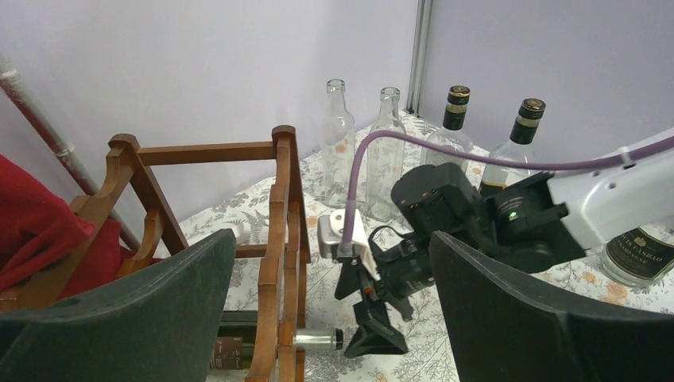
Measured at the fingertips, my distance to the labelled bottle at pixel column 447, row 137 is 40.4 centimeters.
